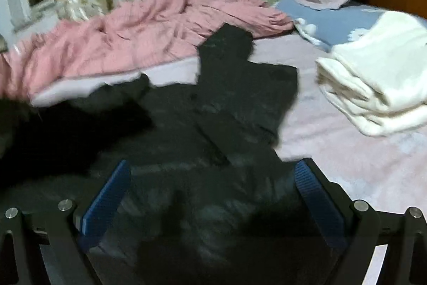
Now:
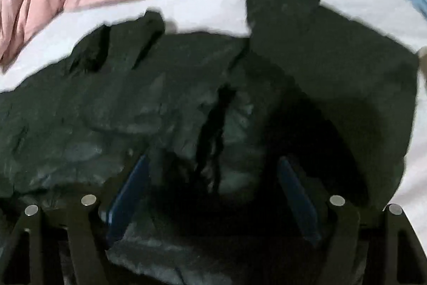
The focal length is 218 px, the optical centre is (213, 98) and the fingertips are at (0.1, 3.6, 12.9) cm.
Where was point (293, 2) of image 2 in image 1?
[227, 59]
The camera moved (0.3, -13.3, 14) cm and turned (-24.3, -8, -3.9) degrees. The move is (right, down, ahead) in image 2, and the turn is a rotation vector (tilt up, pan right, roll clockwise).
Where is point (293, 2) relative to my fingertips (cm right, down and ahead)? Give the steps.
Match in image 1: (227, 59)
Lens distortion: too large to triangulate
Estimated depth: about 23.6 cm
Right of the camera: about 9.8 cm
Down from the camera: about -11.8 cm
From the fingertips = (right, down, depth) - fingertips = (9.8, -11.8, 23.6) - (0.1, 3.6, 12.9) = (9.7, -15.4, 10.7) cm
Would the fingertips close on that exact spot? no
